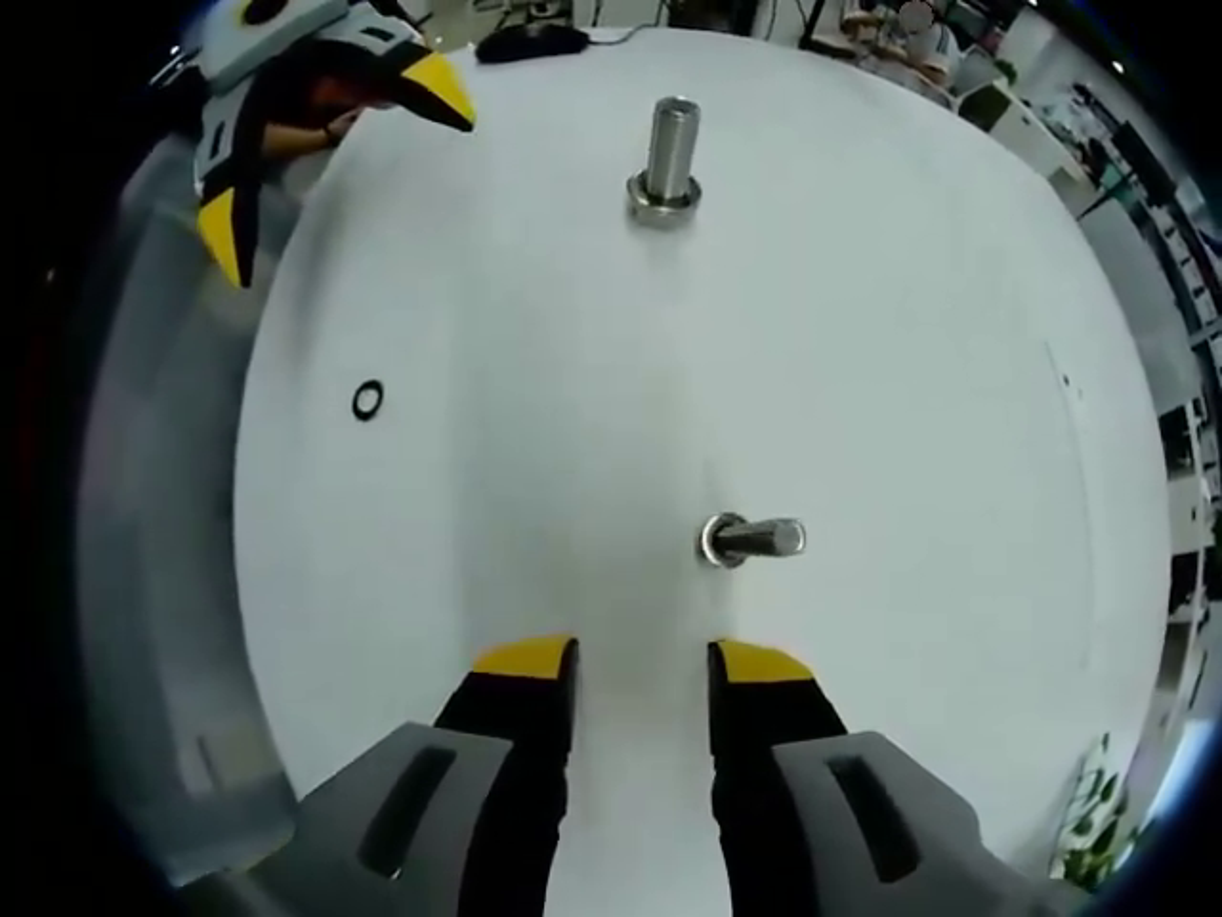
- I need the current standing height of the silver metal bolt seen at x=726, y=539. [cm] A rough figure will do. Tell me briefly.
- It stands 6cm high.
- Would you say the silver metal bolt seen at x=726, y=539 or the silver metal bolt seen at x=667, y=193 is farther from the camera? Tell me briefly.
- It's the silver metal bolt seen at x=667, y=193.
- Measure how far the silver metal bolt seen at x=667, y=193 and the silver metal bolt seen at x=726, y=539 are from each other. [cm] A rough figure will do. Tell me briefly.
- About 15cm apart.
